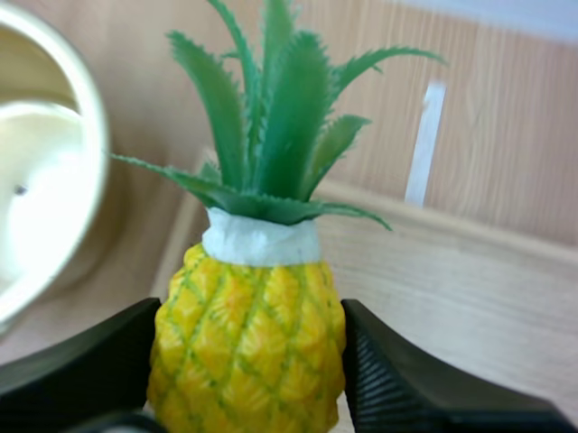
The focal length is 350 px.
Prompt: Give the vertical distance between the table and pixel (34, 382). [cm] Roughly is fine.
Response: ~15 cm

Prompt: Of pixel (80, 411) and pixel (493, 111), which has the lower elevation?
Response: pixel (493, 111)

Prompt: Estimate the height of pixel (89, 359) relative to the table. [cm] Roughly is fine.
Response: ~14 cm

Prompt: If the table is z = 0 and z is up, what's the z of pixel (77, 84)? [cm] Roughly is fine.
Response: ~7 cm

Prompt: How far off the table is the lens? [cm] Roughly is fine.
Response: ~22 cm

